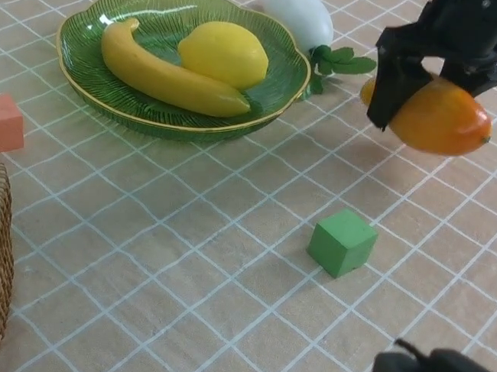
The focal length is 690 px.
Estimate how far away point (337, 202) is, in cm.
63.4
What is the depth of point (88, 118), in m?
0.69
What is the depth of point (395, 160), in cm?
68.9
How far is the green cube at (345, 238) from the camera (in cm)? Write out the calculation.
True span ≈ 5.0 cm
Endpoints: (320, 265), (363, 220)
Apparent span = √((363 − 320)² + (265 − 220)²) = 62 px
Depth = focal length × true span / apparent span = 690 × 5.0 / 62 = 55.6 cm
